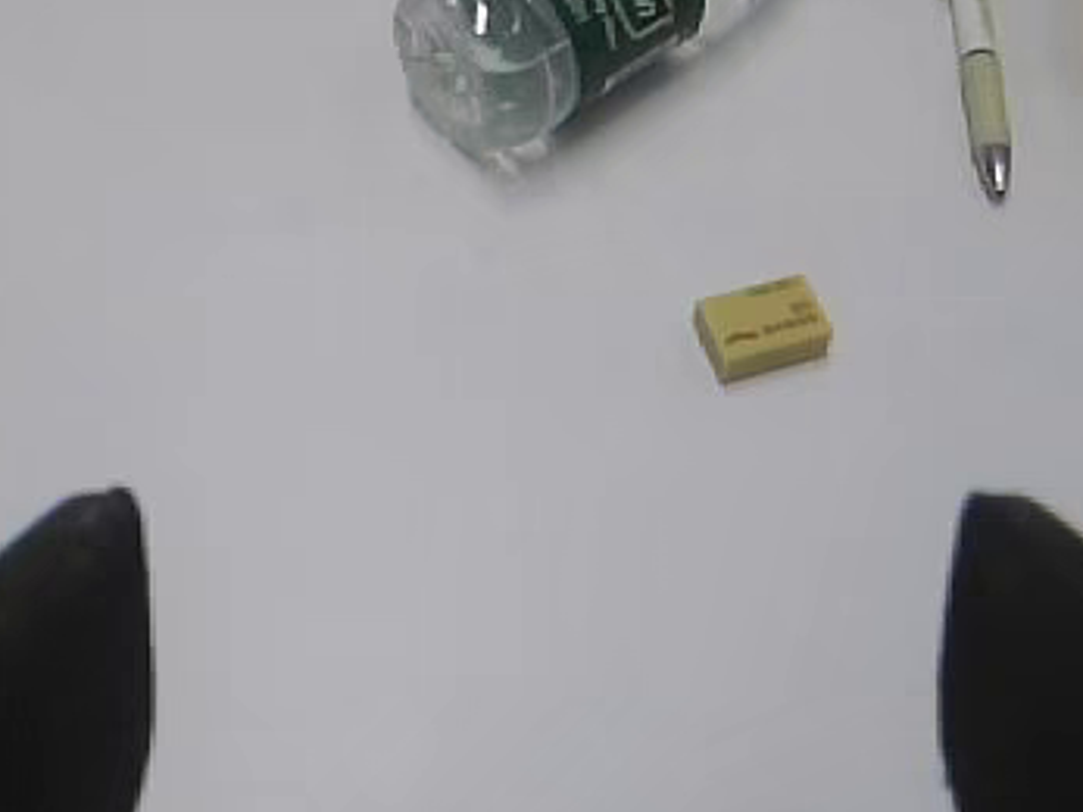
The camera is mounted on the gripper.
To fit around the yellow eraser at (766, 326), the fingers should spread 2.2 centimeters.
The longest visible dimension of the yellow eraser at (766, 326) is 3.3 centimeters.
From the viewpoint of this photo, the yellow eraser at (766, 326) is 41.1 centimeters away.
